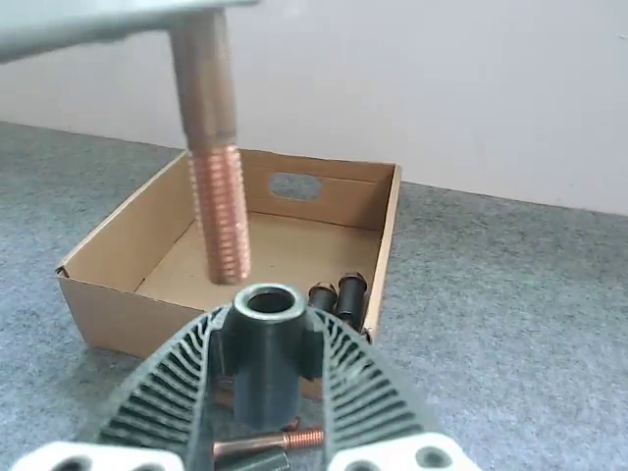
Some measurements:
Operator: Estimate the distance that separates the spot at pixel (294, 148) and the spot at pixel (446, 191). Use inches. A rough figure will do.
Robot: I'd say 7 inches.
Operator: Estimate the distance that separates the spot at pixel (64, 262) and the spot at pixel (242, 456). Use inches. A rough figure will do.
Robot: I'd say 6 inches.
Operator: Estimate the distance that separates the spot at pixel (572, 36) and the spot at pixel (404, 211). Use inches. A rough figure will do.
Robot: I'd say 7 inches.
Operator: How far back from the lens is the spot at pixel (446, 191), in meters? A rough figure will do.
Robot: Looks like 0.44 meters.
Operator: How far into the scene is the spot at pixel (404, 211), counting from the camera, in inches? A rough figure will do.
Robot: The depth is 16 inches.
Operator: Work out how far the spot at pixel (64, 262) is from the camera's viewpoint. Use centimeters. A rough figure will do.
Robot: About 25 centimeters from the camera.
